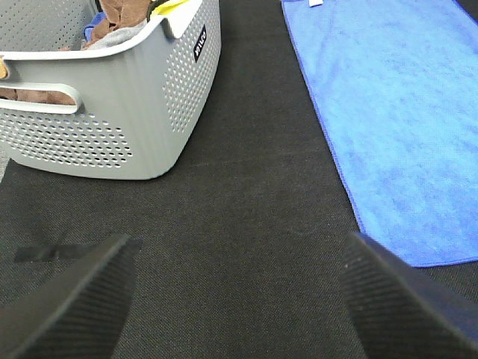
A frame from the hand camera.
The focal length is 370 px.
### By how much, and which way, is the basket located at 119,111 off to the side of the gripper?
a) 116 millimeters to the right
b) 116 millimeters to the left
b)

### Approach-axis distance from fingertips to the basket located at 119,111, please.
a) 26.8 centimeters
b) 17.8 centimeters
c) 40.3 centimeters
a)

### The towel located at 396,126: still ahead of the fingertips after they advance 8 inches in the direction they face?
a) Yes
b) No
a)

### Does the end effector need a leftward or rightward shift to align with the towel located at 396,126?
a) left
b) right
b)

